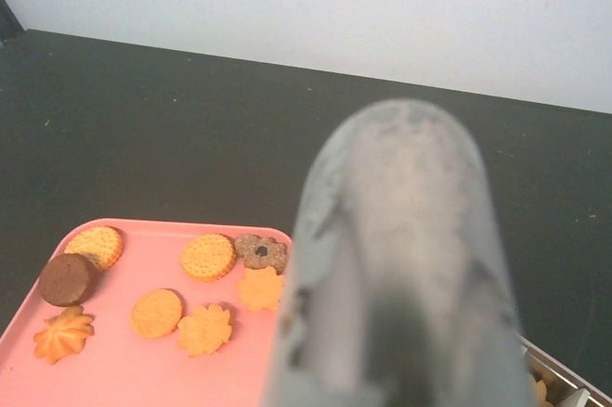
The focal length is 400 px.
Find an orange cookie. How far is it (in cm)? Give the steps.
Pixel: (156, 312)
Endpoints: (131, 313), (182, 313)
Apparent size = 182 − 131 = 51 px
Physical size ≈ 4.2 cm
Depth = focal length × physical size ÷ apparent size = 400 × 4.2 ÷ 51 = 32.9 cm
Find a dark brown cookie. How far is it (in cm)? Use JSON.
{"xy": [69, 273], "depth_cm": 32.9}
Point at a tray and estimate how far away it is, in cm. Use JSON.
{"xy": [126, 393], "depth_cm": 29.4}
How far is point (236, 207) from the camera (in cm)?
40.6
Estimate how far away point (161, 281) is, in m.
0.351
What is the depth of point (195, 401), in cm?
29.0
